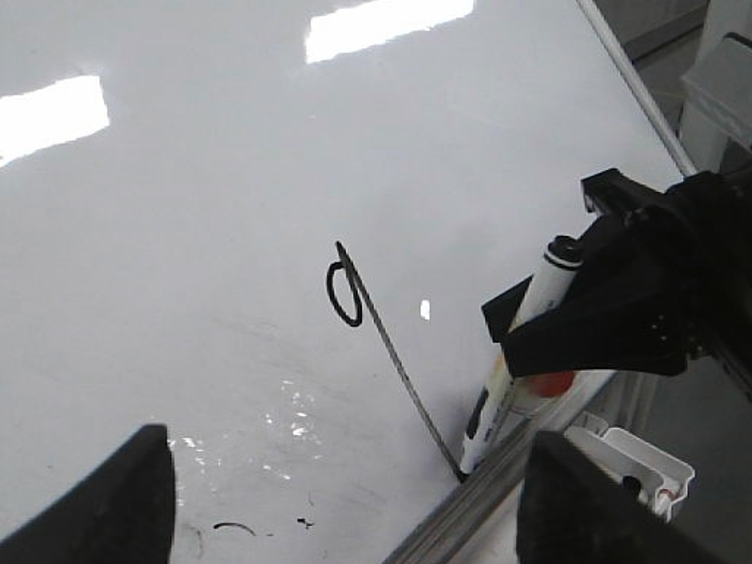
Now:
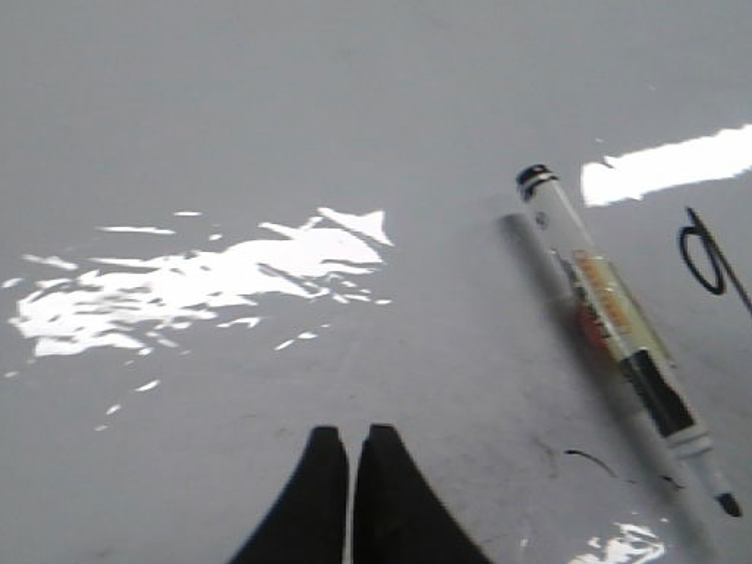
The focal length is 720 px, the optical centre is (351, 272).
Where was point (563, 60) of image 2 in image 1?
[220, 89]
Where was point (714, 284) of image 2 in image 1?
[354, 317]
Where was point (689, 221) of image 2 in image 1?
[337, 256]
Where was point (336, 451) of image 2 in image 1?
on the gripper
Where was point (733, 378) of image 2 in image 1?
[363, 406]
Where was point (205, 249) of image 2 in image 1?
out of view
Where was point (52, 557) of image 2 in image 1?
out of view
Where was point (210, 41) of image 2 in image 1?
out of view
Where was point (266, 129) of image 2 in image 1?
out of view
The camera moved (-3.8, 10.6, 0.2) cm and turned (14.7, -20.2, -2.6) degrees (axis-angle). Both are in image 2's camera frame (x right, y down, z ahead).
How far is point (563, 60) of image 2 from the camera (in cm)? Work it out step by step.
Match in image 1: (220, 89)
Lens distortion: small
With the camera's turn undone = (220, 89) rotated by (-14.7, 20.2, 2.6) degrees = (482, 279)
Shift in y = 279 - 60 = 219 px
Pixels from centre = 279 - 272 = 7 px
Depth = (focal length * move down - pixels from centre * move ahead) / shift = (720 * 10.6 - 7 * 0.2) / 219 = (7632 - 1.4) / 219 = 7630.6 / 219 = 34.8 cm
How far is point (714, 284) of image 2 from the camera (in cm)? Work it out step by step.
Match in image 1: (354, 317)
Lens distortion: small
With the camera's turn undone = (354, 317) rotated by (-14.7, 20.2, 2.6) degrees = (621, 528)
Shift in y = 528 - 284 = 244 px
Pixels from centre = 528 - 272 = 256 px
Depth = (focal length * move down - pixels from centre * move ahead) / shift = (720 * 10.6 - 256 * 0.2) / 244 = (7632 - 51.2) / 244 = 7580.8 / 244 = 31.1 cm
